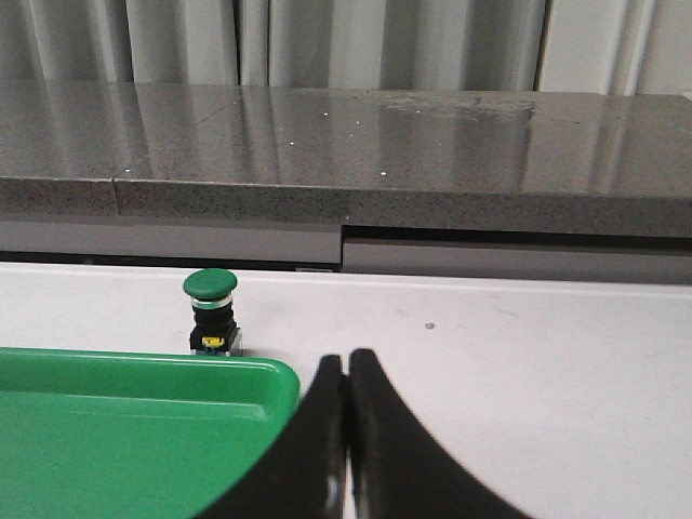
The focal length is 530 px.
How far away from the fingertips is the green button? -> 282 mm
